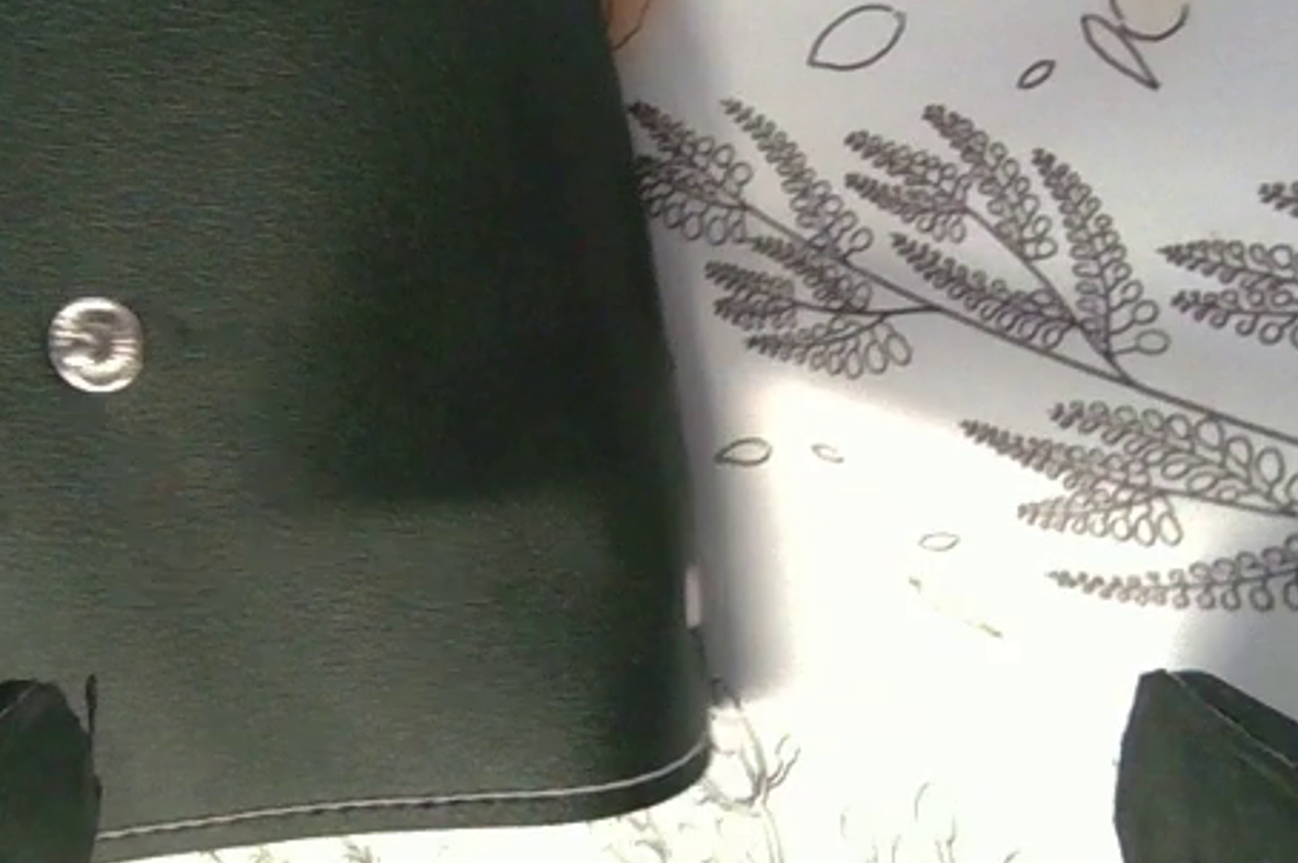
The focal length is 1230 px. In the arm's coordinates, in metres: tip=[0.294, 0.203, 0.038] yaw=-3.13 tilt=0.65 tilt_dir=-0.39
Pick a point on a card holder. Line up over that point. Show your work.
Card holder: pixel (178, 27)
Going straight down, the gripper lands at: (799, 604)
Error right in the image ≈ -0.044 m
Error up in the image ≈ 0.056 m
Image right, in the arm's axes = (cos(yaw), sin(yaw)) = (cos(-3.13), sin(-3.13)) = (-1.000, -0.012)
Image up, in the arm's axes = (-sin(yaw), cos(yaw)) = (0.012, -1.000)
Move = error right * image right + error up * image up = -0.044 * (-1.000, -0.012) + 0.056 * (0.012, -1.000) = (0.045, -0.055) m
Target = tip + move = (0.294, 0.203) + (0.045, -0.055) = (0.339, 0.148) m
Distance to move = sqrt(0.045^2 + (-0.055)^2) = 0.071 m
Lined up before moving (within 0.02 m)? 0.071 >= 0.02, so no
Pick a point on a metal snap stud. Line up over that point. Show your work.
Metal snap stud: pixel (92, 332)
Going straight down, the gripper lands at: (799, 604)
Error right in the image ≈ -0.053 m
Error up in the image ≈ 0.028 m
Image right, in the arm's axes = (cos(yaw), sin(yaw)) = (cos(-3.13), sin(-3.13)) = (-1.000, -0.012)
Image up, in the arm's axes = (-sin(yaw), cos(yaw)) = (0.012, -1.000)
Move = error right * image right + error up * image up = -0.053 * (-1.000, -0.012) + 0.028 * (0.012, -1.000) = (0.053, -0.027) m
Target = tip + move = (0.294, 0.203) + (0.053, -0.027) = (0.347, 0.176) m
Distance to move = sqrt(0.053^2 + (-0.027)^2) = 0.059 m
Lined up before moving (within 0.02 m)? 0.059 >= 0.02, so no
